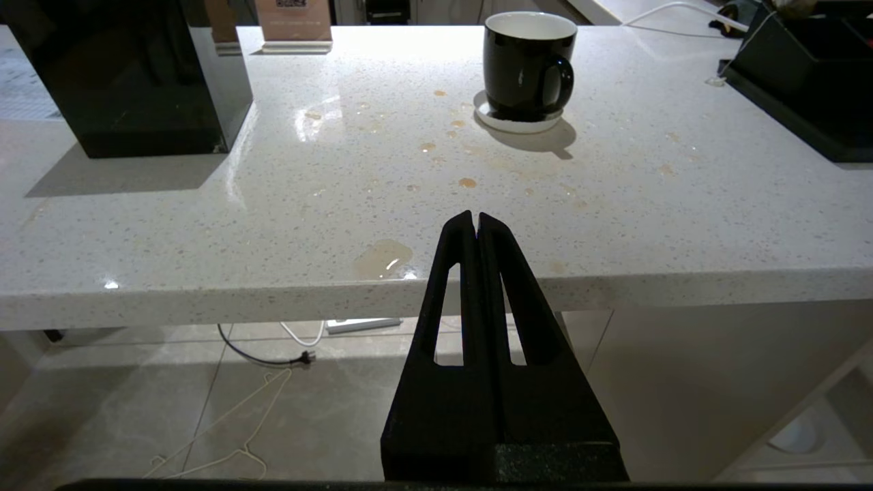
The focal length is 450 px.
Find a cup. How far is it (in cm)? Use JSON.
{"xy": [528, 36], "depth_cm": 44.6}
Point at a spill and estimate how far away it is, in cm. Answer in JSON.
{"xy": [386, 256], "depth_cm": 33.5}
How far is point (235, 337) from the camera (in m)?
1.310
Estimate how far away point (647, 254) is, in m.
0.342
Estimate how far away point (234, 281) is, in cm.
31.3
